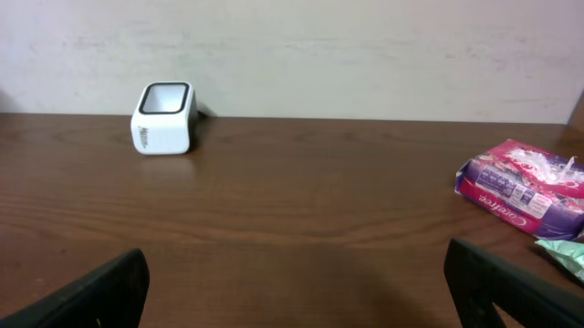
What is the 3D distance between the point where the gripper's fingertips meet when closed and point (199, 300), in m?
0.207

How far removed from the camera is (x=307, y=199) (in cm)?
38.7

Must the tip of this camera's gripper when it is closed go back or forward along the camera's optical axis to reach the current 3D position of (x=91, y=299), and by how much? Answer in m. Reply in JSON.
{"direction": "back", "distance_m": 0.026}

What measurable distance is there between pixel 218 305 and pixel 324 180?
22.3cm

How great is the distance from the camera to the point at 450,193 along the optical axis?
401 millimetres

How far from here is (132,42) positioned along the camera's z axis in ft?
1.791

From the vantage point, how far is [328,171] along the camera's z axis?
0.446 metres

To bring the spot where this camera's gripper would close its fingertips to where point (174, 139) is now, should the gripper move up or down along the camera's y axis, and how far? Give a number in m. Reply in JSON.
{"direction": "up", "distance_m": 0.071}

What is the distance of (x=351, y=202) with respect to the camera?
0.384 meters

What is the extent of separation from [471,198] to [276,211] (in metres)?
0.253

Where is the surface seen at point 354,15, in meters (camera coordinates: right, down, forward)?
(0.113, -0.256, 0.509)

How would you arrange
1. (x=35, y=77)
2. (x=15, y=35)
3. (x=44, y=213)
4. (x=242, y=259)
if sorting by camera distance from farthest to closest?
(x=35, y=77) > (x=15, y=35) > (x=44, y=213) > (x=242, y=259)

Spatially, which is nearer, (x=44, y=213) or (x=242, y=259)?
(x=242, y=259)

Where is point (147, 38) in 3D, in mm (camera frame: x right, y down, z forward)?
(-261, -229, 541)

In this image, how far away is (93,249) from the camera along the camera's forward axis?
31.2cm

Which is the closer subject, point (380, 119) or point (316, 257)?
point (316, 257)

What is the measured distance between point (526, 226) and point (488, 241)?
0.050m

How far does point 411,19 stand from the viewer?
0.510 metres

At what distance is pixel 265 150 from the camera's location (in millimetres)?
499

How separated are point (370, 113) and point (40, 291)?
56.1 centimetres

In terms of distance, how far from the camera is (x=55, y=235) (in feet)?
1.079

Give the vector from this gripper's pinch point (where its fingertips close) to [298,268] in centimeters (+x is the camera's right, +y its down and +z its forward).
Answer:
(1.0, 7.1, 20.0)

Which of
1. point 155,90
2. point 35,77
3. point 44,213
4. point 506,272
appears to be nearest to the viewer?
point 506,272

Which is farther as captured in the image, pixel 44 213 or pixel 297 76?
pixel 297 76

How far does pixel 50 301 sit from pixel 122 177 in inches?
16.12

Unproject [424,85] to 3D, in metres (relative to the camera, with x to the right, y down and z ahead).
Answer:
(0.262, -0.150, 0.569)

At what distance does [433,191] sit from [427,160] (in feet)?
0.280
